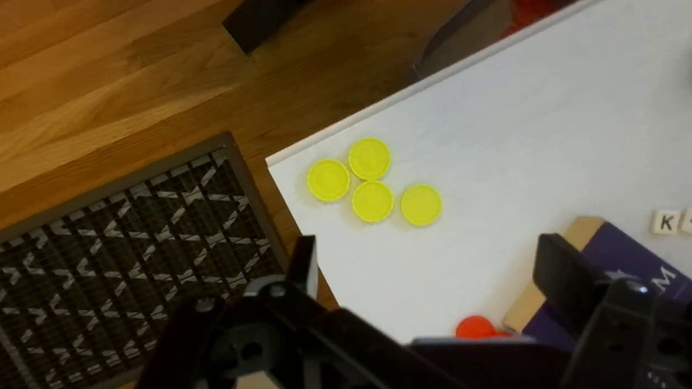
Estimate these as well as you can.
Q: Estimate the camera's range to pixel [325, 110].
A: Around 0.911 metres.
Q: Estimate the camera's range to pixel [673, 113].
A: Around 0.311 metres.
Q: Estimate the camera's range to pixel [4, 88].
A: Around 0.933 metres.
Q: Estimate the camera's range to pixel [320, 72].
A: Around 0.900 metres.
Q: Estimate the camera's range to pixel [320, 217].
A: Around 0.312 metres.
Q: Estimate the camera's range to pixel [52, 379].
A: Around 1.036 metres.
